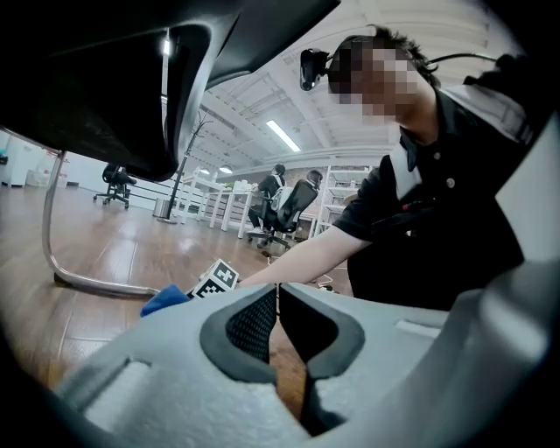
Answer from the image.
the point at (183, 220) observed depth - 1.8 m
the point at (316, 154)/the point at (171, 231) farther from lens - The point at (316, 154)
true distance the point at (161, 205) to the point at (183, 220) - 0.4 m
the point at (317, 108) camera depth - 2.3 m
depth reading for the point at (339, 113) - 2.3 m
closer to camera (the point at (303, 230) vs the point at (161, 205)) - The point at (161, 205)
